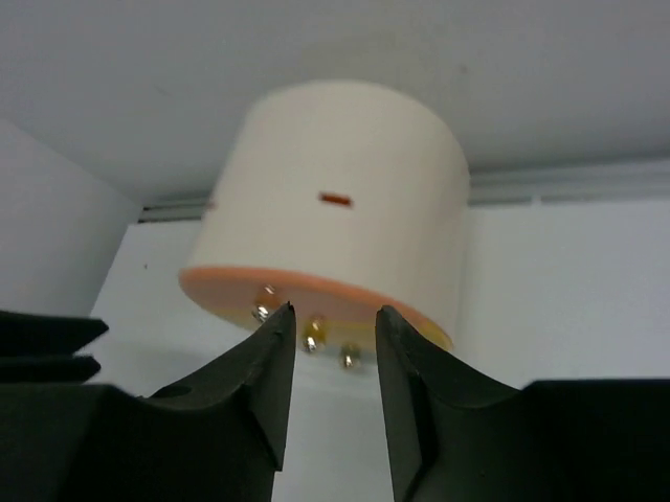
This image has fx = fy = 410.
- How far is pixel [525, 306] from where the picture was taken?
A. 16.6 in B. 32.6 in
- A
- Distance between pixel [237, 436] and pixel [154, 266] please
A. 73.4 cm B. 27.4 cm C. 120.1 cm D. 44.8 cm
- A
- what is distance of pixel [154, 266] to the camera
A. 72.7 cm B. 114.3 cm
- A
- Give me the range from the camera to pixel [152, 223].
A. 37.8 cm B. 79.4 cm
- B
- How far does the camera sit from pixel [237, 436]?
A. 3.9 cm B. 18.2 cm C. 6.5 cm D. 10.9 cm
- C
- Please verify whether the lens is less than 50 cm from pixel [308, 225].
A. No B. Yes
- B
